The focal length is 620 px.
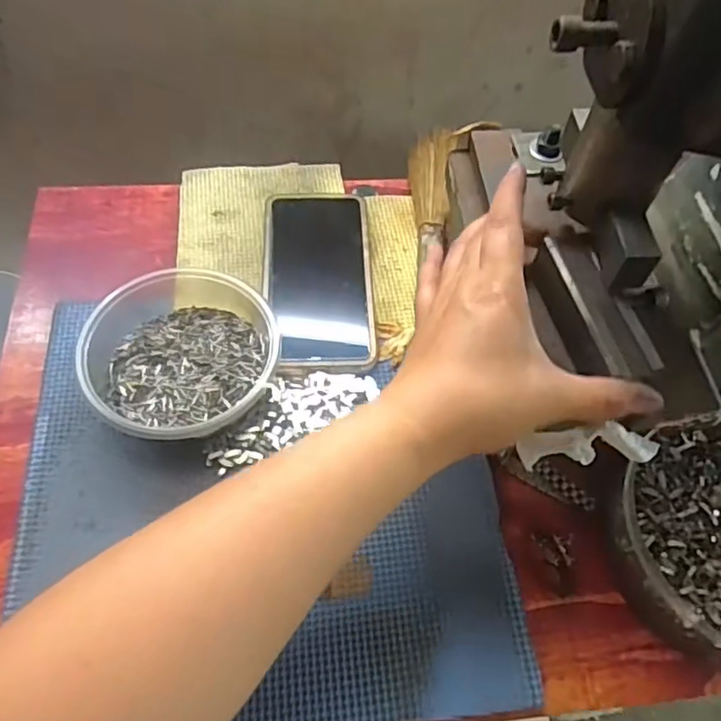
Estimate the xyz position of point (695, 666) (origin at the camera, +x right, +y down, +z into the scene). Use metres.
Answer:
(0.182, 0.166, 0.336)

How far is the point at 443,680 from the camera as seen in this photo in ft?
1.051

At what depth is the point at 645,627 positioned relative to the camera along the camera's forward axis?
34.8cm

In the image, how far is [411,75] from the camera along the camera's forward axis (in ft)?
1.996

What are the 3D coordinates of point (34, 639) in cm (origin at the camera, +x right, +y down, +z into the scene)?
(-11.4, 9.7, 21.6)

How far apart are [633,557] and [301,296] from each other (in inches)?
10.38

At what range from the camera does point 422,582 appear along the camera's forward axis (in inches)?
13.57

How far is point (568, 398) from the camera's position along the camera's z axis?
0.286 meters

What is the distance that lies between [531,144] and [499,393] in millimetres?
220

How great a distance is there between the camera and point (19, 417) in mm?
398

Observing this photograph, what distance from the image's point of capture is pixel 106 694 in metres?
0.215

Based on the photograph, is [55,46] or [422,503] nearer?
[422,503]

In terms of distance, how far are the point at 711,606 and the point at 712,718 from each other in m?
0.929

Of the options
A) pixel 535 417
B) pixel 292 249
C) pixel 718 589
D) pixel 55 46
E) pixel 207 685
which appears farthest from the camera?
pixel 55 46

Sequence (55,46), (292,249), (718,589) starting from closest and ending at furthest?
(718,589), (292,249), (55,46)

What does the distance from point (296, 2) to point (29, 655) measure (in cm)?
55.0

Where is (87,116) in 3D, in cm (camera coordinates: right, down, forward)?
(-28.7, -25.6, 65.1)

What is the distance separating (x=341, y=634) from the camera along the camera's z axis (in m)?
0.328

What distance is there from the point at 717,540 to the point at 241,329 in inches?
11.85

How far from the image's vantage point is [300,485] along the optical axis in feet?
0.832

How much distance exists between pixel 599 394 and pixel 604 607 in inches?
5.68

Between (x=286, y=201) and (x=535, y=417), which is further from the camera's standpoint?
(x=286, y=201)

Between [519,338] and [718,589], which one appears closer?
[519,338]
